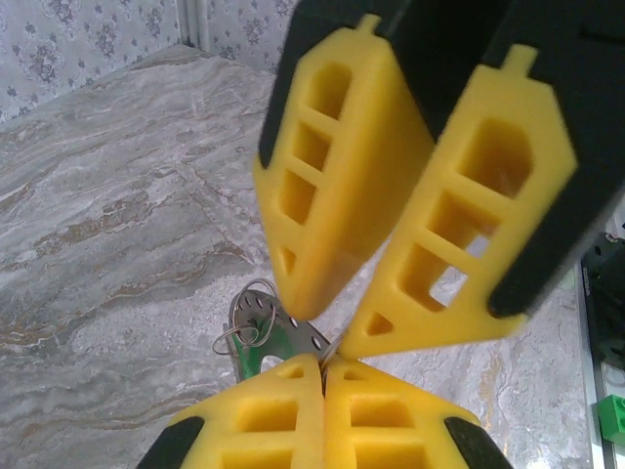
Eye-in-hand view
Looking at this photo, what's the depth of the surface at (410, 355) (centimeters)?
about 33.7 cm
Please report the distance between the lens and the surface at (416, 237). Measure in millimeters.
about 67 mm
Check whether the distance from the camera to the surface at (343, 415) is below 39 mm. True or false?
false
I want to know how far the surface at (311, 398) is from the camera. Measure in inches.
about 2.7 in
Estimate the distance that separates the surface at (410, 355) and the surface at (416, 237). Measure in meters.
about 0.296 m
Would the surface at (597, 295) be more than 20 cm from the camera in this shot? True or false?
true
